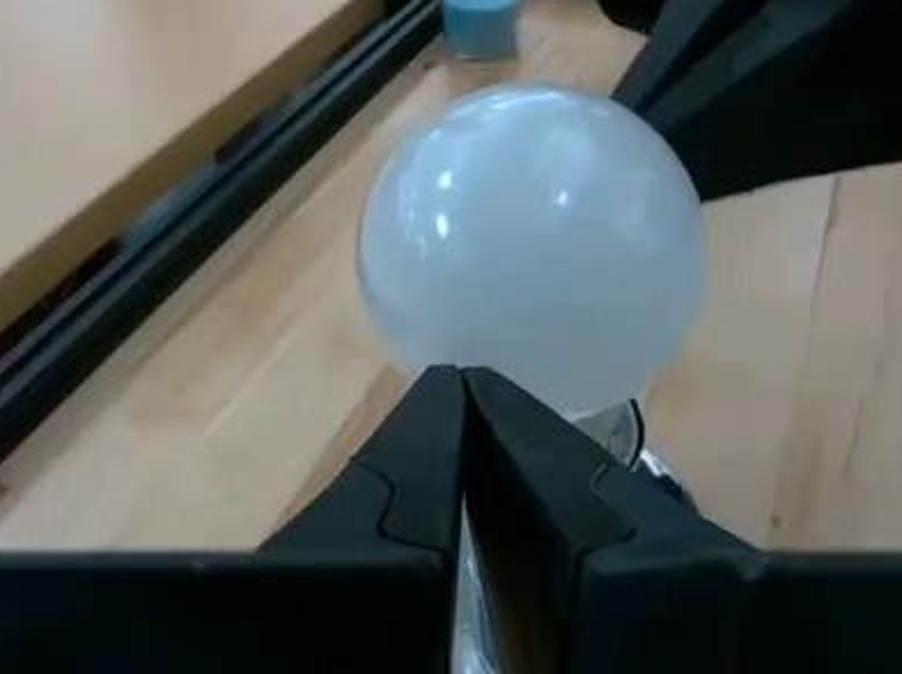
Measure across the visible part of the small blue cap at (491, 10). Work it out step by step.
Physical size ~ 4.5 cm
Edge pixels: (444, 10), (519, 10)
Size in pixels = 519 - 444 = 75 px
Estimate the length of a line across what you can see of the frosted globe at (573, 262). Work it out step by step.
Physical size ~ 5.8 cm
Edge pixels: (378, 179), (695, 314)
Size in pixels = sqrt((695 - 378)**2 + (314 - 179)**2) = 345 px
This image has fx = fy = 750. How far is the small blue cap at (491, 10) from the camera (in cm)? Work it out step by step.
Depth = focal length * physical size / size in pixels = 750 * 4.5 / 75 = 45.0 cm
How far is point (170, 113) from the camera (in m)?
0.43
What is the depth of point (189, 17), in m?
0.53
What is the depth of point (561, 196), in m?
0.11
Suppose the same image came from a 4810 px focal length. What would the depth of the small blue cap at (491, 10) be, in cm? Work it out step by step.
Depth = focal length * physical size / size in pixels = 4810 * 4.5 / 75 = 288.6 cm
